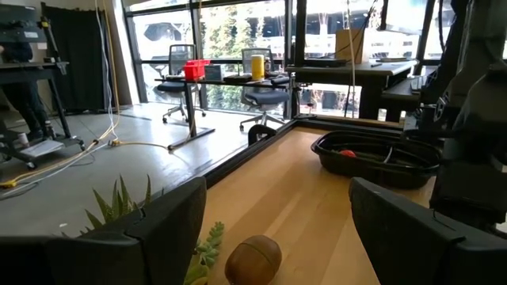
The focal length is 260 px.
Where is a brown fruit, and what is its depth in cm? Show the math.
Pixel: (253, 260)
Edge pixels: (227, 259), (281, 259)
Size in the image = 281 - 227 = 54 px
True size ≈ 5.8 cm
Distance = focal length × true size / size in the image = 260 × 5.8 / 54 = 27.9 cm
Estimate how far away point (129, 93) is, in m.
4.049
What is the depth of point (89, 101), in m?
3.656
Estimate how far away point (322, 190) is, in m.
0.457
